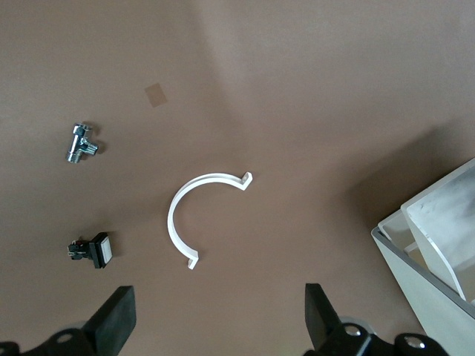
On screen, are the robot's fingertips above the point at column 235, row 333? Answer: yes
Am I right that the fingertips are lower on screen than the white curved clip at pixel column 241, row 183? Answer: yes
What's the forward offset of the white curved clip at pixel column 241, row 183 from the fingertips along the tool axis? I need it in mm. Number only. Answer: 318
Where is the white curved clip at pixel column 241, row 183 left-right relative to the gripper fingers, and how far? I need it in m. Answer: right: 0.013
